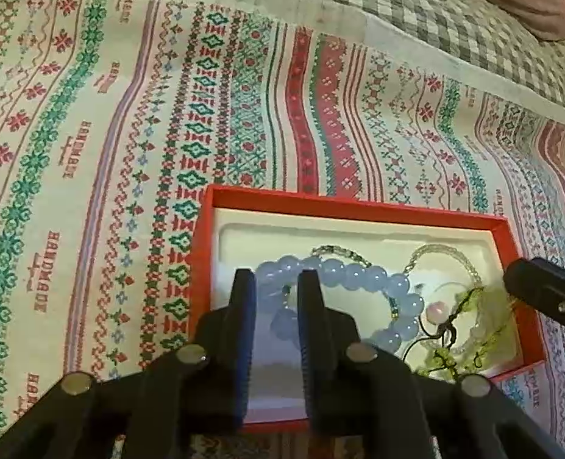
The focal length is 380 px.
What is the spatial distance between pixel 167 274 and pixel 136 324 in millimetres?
29

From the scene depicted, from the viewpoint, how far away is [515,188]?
0.283m

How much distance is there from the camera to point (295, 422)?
0.114 m

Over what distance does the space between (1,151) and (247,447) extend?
199mm

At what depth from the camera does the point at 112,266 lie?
16.2cm

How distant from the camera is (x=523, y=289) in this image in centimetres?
15.6

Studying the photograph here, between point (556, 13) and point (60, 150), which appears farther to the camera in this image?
point (556, 13)

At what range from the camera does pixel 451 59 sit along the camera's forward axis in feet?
0.990

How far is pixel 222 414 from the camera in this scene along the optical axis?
7.1cm

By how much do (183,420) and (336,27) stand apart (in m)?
0.277

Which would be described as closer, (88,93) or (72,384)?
(72,384)

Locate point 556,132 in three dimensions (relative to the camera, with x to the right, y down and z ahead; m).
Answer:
(0.319, -0.102, 0.340)

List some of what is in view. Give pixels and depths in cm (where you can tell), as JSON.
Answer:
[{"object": "red box", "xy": [353, 207], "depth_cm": 16.5}, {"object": "blue bead bracelet", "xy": [356, 283]}]

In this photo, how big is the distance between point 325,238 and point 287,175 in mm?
65

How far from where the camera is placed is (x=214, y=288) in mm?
138

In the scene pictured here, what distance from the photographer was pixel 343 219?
0.552 feet

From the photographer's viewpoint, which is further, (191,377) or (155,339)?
(155,339)

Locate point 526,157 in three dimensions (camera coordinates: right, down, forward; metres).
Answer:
(0.253, -0.067, 0.324)
